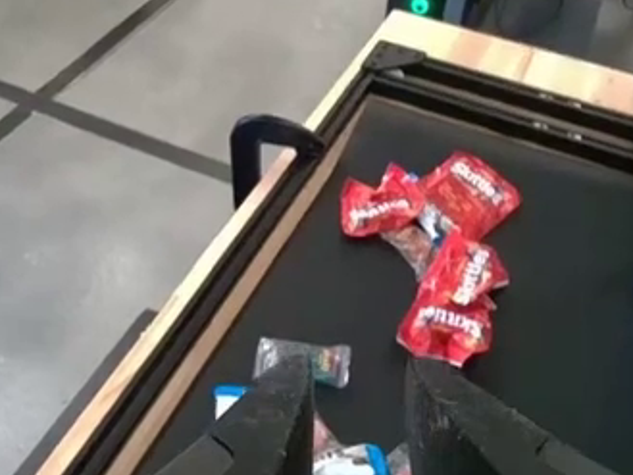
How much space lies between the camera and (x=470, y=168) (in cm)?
62.5

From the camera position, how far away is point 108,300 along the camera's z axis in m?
1.590

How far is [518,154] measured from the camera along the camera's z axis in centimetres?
67.4

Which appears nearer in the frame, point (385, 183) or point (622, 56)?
point (385, 183)

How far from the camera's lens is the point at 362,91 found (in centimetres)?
72.5

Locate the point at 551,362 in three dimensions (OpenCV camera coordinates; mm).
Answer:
(194, 104, 511)

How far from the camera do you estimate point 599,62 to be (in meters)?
2.178

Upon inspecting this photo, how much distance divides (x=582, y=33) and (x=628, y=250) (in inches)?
77.73

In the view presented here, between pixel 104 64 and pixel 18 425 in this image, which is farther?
pixel 104 64

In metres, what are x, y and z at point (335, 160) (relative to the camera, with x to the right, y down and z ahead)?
(0.020, -0.079, 0.660)

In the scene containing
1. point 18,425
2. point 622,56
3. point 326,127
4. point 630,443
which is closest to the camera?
point 630,443

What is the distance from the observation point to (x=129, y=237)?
1.737m

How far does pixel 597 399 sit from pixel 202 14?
2357mm

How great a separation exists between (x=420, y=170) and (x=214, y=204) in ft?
4.079

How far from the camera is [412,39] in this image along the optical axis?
81.9 cm

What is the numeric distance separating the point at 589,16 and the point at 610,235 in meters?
2.088

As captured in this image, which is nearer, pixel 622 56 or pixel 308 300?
pixel 308 300

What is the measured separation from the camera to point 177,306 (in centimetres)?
52.6

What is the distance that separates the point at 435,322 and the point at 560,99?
14.23 inches

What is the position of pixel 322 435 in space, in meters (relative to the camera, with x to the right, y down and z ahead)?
(0.004, 0.147, 0.452)

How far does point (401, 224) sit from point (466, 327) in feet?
0.424

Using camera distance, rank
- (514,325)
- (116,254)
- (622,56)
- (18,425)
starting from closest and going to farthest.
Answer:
1. (514,325)
2. (18,425)
3. (116,254)
4. (622,56)

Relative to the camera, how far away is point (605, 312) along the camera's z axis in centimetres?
54.5
